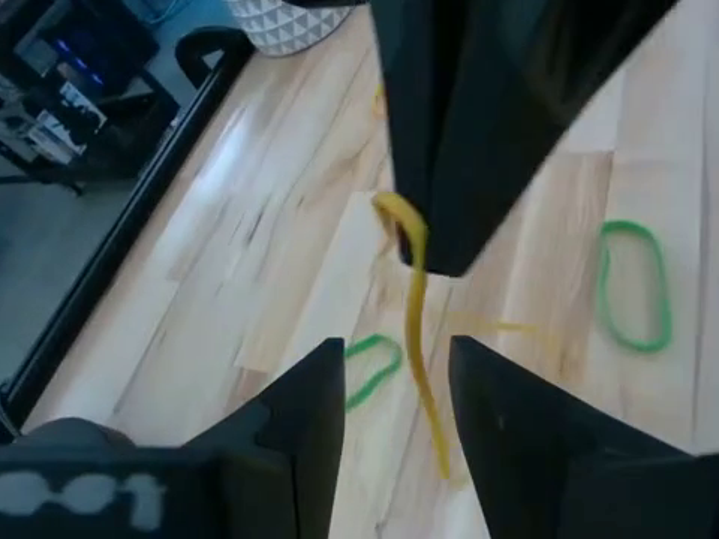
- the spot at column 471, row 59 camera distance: 75 mm
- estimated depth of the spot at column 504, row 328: 259 mm
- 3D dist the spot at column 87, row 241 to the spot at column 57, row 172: 472 mm
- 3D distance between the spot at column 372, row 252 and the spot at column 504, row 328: 106 mm
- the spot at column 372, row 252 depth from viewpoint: 328 mm
